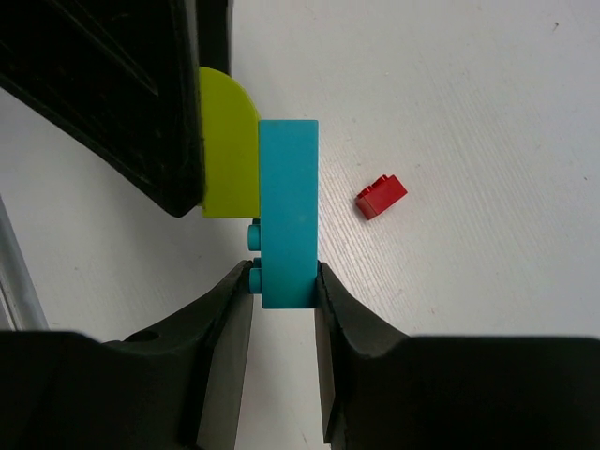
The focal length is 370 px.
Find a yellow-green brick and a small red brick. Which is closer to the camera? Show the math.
Yellow-green brick: at (230, 158), depth: about 11.6 cm
Small red brick: at (381, 195), depth: about 29.2 cm
Comparison: 11.6 < 29.2
Closer: yellow-green brick
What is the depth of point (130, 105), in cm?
9.9
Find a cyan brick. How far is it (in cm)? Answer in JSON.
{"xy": [289, 197], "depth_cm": 12.0}
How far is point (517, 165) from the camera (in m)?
0.334
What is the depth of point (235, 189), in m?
0.118
